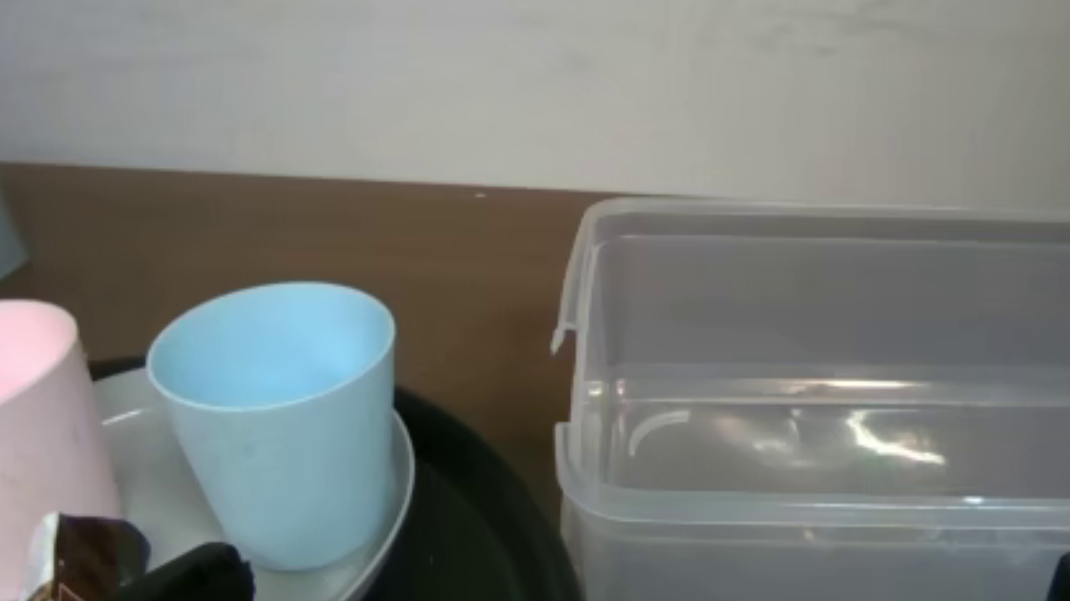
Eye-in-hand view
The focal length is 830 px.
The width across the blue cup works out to 6.4 centimeters.
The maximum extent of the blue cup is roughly 9.9 centimeters.
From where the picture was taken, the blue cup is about 29.9 centimeters away.
